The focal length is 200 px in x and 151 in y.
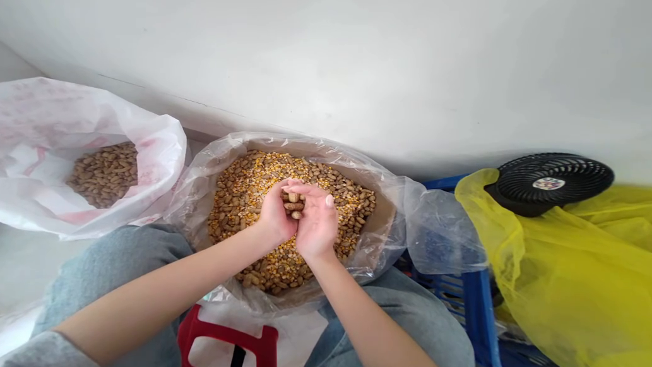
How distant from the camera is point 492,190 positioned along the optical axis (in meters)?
0.499

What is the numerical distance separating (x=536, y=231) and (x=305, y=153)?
0.511m

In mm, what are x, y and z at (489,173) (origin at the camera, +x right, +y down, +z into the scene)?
(328, -32, 494)

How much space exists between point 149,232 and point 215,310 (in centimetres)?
54.8

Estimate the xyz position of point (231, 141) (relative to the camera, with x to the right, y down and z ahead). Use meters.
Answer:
(-0.215, -0.127, 0.411)

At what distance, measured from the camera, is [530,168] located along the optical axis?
0.479 meters

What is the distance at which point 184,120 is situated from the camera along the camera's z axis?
0.483 m

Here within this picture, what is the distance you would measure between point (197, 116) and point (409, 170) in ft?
2.009

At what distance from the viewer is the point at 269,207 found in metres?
0.259

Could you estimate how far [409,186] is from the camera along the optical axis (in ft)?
1.535

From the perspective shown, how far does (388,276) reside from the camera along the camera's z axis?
48.0cm

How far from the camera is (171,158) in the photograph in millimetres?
332

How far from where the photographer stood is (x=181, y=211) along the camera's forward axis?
34.3 centimetres

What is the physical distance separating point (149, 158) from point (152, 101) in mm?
205

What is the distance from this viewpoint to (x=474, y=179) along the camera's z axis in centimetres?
47.5

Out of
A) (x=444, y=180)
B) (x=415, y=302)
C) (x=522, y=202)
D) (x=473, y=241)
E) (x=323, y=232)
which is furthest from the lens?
(x=444, y=180)

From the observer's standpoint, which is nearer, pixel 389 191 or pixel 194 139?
pixel 389 191

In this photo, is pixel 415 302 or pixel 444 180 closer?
pixel 415 302

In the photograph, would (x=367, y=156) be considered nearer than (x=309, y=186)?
No

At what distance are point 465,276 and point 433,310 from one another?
183 mm

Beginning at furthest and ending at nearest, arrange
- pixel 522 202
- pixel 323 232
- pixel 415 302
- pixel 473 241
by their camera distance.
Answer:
pixel 522 202, pixel 473 241, pixel 415 302, pixel 323 232

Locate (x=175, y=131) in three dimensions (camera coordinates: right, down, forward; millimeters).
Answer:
(-323, -147, 363)

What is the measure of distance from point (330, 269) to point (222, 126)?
52.4 centimetres
